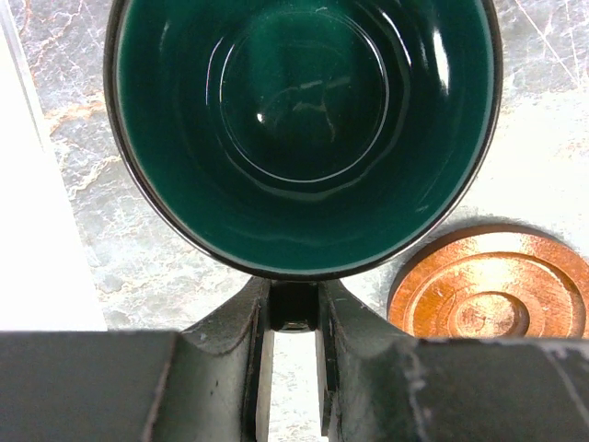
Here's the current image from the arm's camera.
the dark green cup at pixel (304,130) distance to camera: 159 millimetres.
nearer of the brown coaster at pixel (492,287) and the point at (183,30): The point at (183,30).
the point at (475,133) range from camera: 102 millimetres.
